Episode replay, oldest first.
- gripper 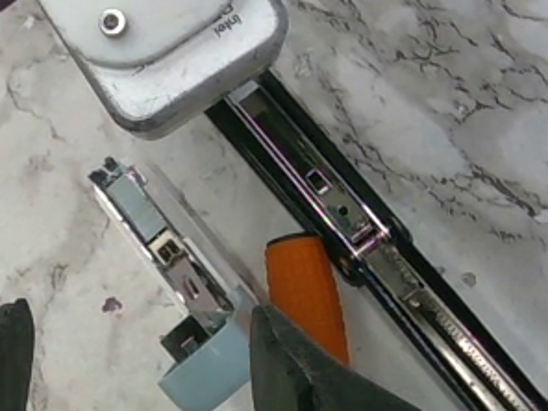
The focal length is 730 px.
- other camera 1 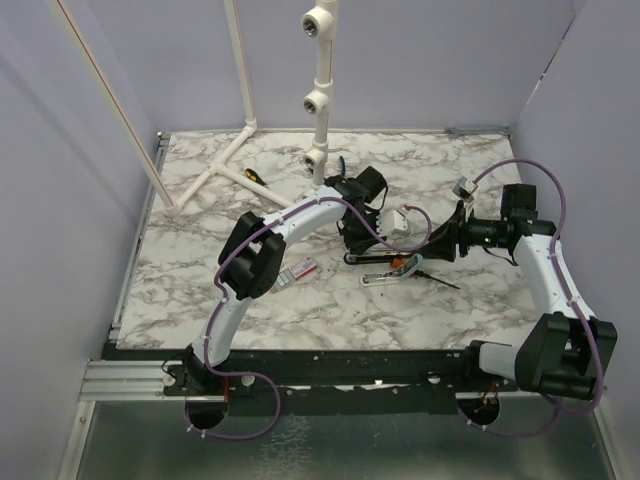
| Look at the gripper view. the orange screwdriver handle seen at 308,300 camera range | 11.2 inches |
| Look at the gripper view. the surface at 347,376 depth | 4.1 inches |
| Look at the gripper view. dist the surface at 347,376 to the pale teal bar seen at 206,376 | 4.0 inches |
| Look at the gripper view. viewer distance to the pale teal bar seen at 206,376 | 7.8 inches |
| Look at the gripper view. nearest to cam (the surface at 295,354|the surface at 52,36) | The surface at 295,354 |
